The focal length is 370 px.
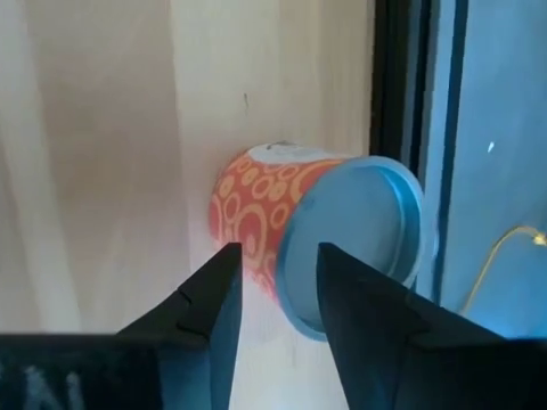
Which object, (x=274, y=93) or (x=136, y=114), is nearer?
(x=136, y=114)

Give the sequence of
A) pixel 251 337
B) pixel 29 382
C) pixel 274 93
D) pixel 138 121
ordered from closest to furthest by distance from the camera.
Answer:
pixel 29 382 < pixel 138 121 < pixel 274 93 < pixel 251 337

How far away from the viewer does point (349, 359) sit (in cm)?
8.1

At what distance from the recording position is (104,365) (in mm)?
32

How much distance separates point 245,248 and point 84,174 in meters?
0.06

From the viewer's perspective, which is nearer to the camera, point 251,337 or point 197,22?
point 197,22

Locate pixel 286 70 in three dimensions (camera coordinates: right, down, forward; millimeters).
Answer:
(5, -57, 155)

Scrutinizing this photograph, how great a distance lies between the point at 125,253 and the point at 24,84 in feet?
0.22

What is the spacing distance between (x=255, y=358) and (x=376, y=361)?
128 millimetres

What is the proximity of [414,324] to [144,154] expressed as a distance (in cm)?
10.7

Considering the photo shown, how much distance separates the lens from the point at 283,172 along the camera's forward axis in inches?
4.82

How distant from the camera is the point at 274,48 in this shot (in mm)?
150

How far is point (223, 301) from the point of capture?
0.07 m

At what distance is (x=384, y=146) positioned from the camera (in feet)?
0.62

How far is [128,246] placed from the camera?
0.14m

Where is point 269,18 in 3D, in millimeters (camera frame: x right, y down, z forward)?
(-2, -75, 146)

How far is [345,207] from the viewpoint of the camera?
125 millimetres

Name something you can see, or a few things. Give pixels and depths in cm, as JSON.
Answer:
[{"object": "orange can", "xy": [262, 211], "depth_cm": 11.8}]
